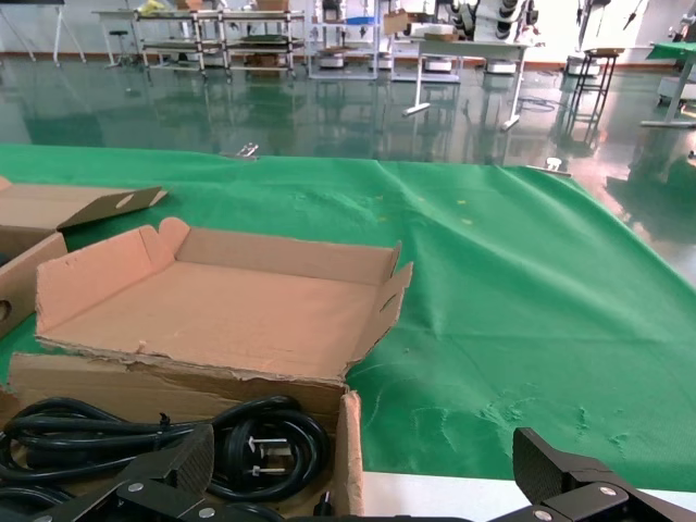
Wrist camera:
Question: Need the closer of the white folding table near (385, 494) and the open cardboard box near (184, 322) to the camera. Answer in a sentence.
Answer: The white folding table is in front.

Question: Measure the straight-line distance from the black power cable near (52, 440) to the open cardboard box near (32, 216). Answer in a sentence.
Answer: They're about 30.5 centimetres apart.

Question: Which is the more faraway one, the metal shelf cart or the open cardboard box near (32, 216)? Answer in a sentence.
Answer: The metal shelf cart is the more distant one.

